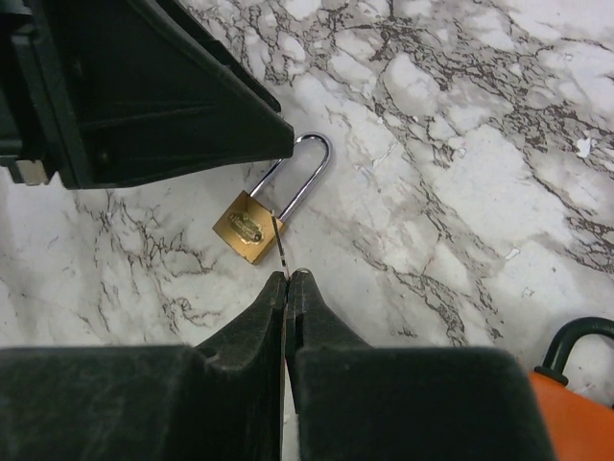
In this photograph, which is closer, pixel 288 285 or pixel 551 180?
pixel 288 285

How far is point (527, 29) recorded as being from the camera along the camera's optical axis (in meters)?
0.184

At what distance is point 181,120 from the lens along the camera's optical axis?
0.139 m

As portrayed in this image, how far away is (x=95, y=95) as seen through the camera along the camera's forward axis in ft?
0.407

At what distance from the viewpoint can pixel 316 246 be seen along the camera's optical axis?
18.6 centimetres

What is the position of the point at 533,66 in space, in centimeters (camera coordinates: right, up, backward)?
(10.7, 7.9, -17.8)

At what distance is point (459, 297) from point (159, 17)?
153 mm

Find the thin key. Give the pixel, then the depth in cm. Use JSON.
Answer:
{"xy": [280, 248], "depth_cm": 18.9}

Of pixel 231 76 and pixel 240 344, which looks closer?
pixel 240 344

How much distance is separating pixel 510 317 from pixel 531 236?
36 millimetres

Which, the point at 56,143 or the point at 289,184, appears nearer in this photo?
the point at 56,143

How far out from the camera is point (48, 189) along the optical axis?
0.248 metres

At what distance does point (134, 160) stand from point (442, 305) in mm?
139

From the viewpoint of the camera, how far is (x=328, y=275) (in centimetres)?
18.1

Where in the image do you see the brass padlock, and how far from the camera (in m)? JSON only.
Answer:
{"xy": [247, 227], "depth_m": 0.187}

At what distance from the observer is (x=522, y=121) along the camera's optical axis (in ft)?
0.569

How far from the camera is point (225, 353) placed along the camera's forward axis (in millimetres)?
73

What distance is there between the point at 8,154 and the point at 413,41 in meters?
0.187

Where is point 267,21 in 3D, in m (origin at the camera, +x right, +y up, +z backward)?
(-0.026, 0.129, -0.230)
